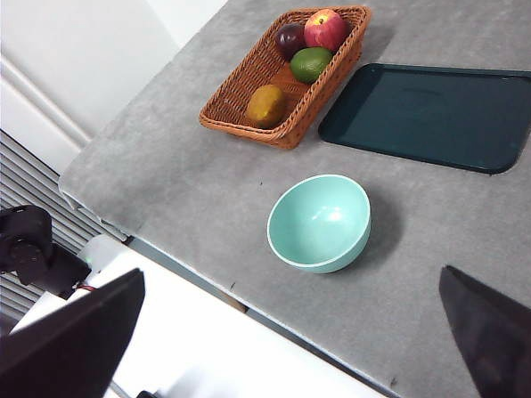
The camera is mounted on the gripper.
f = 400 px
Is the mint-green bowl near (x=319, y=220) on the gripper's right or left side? right
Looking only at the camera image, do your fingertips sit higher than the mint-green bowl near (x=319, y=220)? no
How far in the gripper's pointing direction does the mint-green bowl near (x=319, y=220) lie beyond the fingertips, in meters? approx. 0.346 meters
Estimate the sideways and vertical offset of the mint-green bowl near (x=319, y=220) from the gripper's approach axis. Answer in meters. right: 0.034 meters, down: 0.153 meters
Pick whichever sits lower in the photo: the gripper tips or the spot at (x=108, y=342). the spot at (x=108, y=342)
